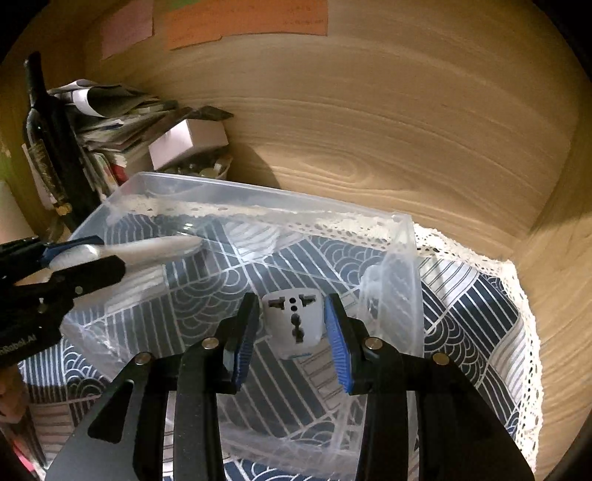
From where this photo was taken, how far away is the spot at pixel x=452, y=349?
0.144 m
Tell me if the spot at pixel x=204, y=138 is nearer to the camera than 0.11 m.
no
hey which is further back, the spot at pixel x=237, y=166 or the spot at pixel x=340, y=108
the spot at pixel x=237, y=166
